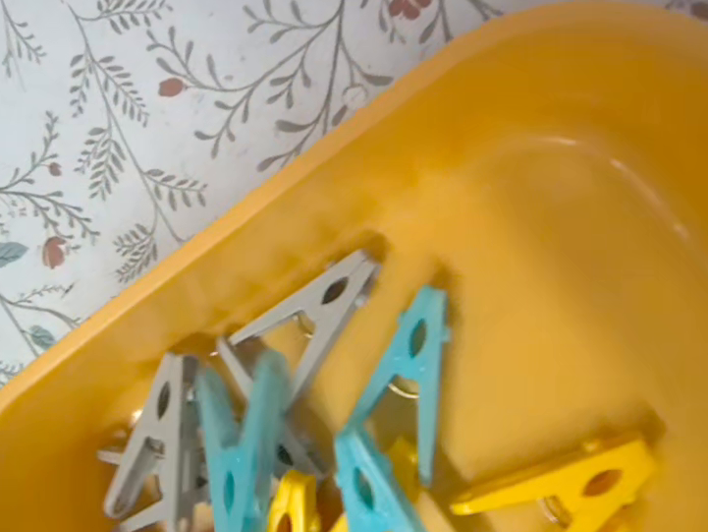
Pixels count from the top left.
the point at [389, 530] depth estimate ... 20.0 centimetres
camera distance the point at [239, 389] minus the point at [288, 216] ... 4.2 centimetres
Distance (the point at [389, 530], the point at [239, 389]) ... 6.4 centimetres
the point at [5, 463] depth ... 19.4 centimetres
true distance the point at [552, 27] to the point at [158, 478] ... 17.7 centimetres
camera depth of the point at [103, 237] ... 25.3 centimetres
